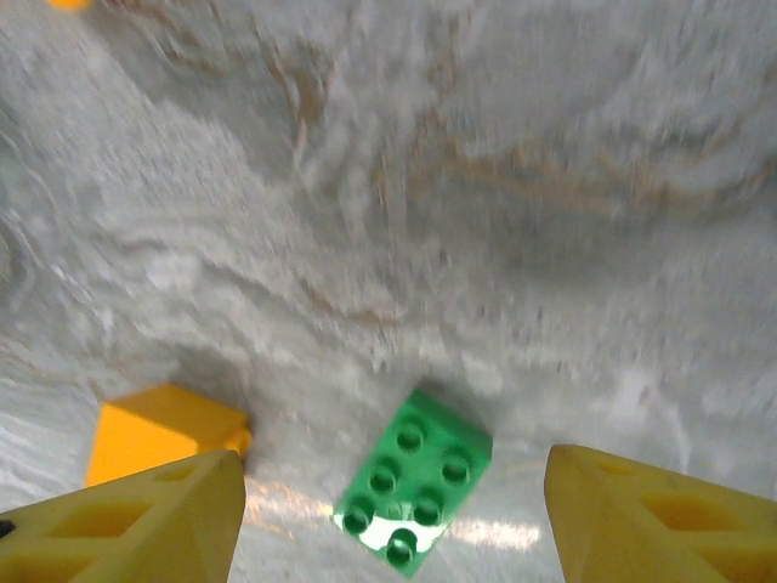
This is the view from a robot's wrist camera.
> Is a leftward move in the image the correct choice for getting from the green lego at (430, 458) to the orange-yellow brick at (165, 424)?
Yes
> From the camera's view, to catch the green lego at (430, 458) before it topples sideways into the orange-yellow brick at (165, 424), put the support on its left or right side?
Left
